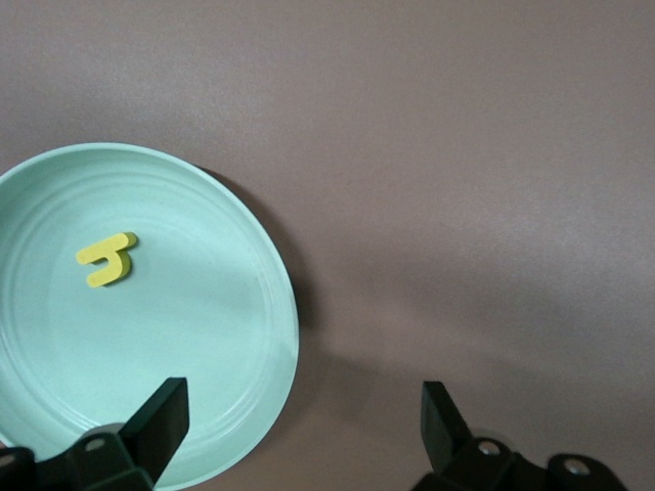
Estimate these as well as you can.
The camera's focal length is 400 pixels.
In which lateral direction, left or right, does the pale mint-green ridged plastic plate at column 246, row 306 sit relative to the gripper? Left.
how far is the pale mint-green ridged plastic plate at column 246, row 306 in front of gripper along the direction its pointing Approximately 71 mm.
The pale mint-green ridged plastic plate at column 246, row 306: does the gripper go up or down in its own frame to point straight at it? Up.
